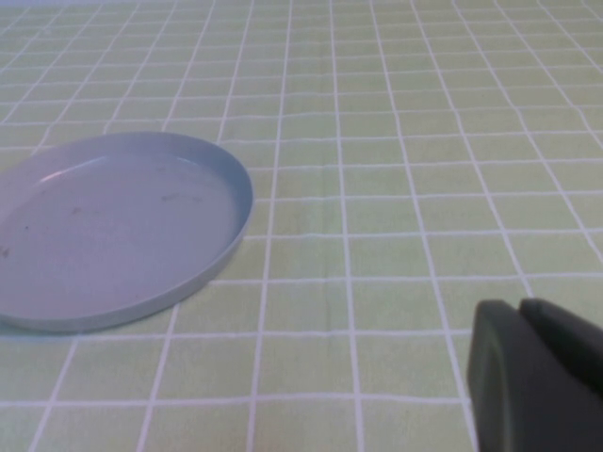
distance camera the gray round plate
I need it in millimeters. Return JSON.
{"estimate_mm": 373}

